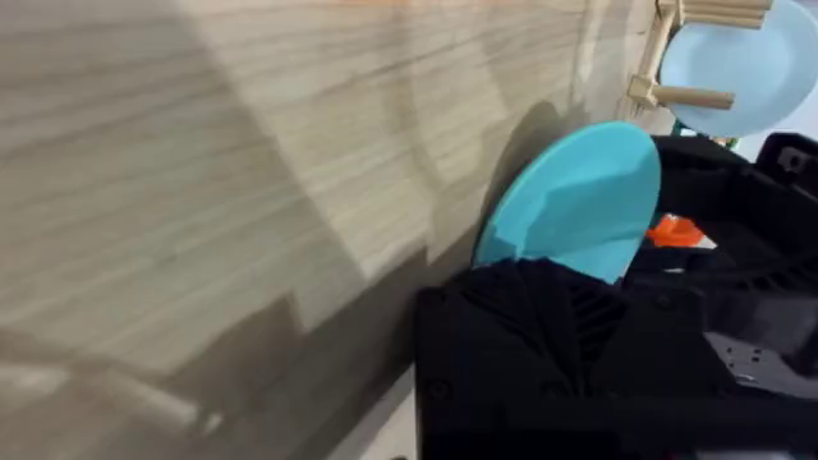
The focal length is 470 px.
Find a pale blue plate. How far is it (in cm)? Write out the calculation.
Location: (757, 64)
Edges: (732, 28), (759, 130)
Apparent span = sqrt((759 - 732)^2 + (130 - 28)^2) = 106 px
Real span: about 8.8 cm
Depth = focal length * real span / apparent span = 470 * 8.8 / 106 = 39.0 cm
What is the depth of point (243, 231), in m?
0.09
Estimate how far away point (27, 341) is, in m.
0.06
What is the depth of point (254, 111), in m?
0.08
